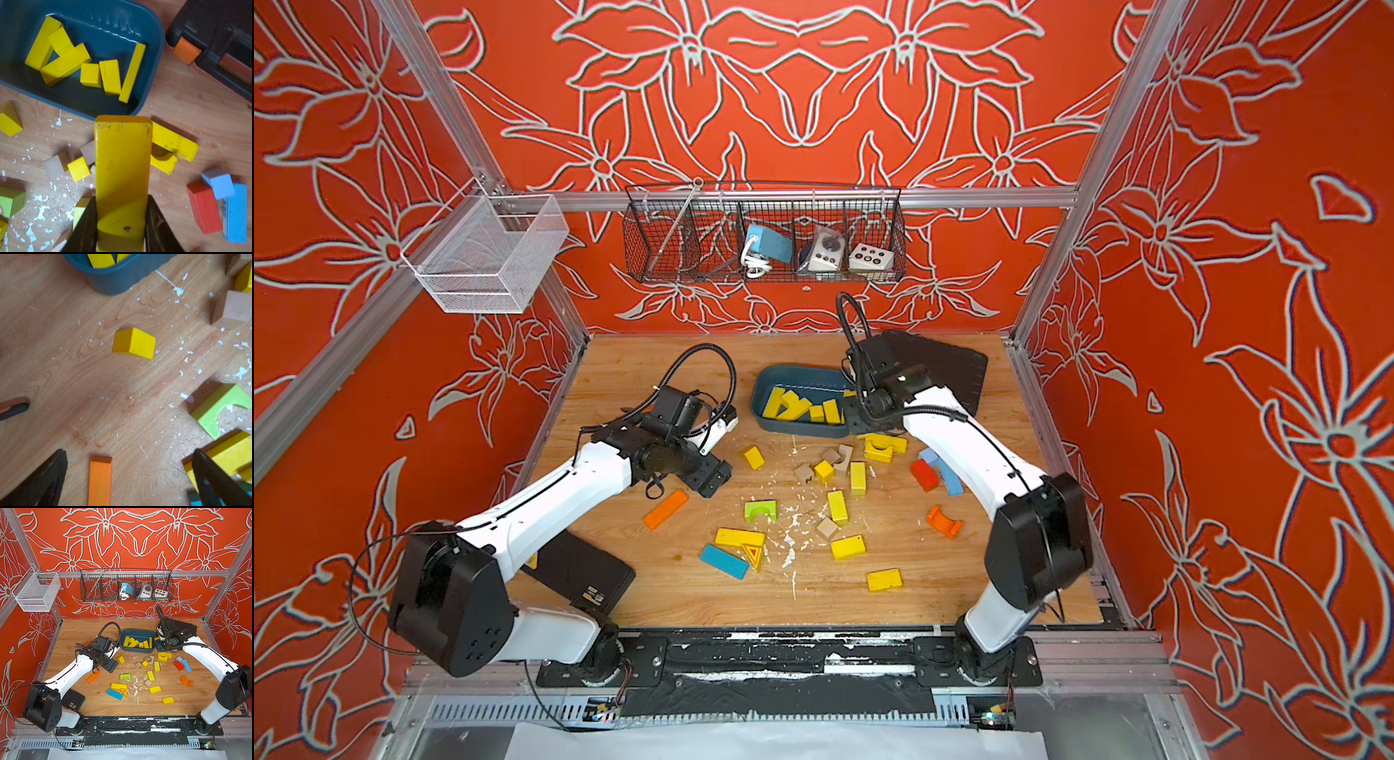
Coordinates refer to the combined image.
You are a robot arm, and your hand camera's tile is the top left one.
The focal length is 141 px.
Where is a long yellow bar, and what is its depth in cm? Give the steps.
Location: (122, 156)
Endpoints: (95, 183), (148, 183)
Span in pixels = 148 - 95 = 53 px
True span ≈ 2.9 cm
Depth = focal length * true span / span in pixels = 141 * 2.9 / 53 = 7.7 cm
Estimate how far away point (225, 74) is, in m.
0.21
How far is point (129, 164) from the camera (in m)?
0.07
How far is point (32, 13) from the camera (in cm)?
24.7
